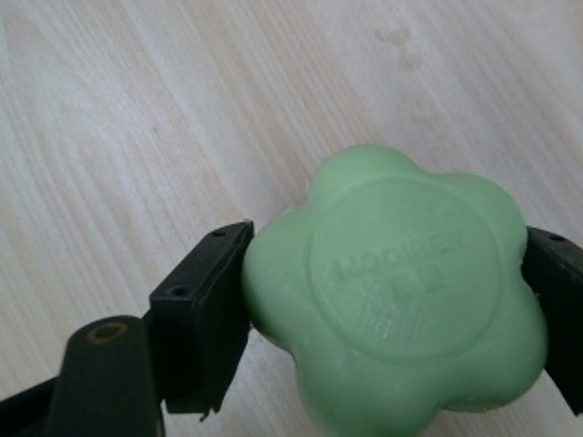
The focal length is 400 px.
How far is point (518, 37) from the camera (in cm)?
14.4
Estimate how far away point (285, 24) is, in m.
0.142
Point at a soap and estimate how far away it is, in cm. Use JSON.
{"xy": [352, 299], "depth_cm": 6.7}
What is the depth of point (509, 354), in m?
0.069
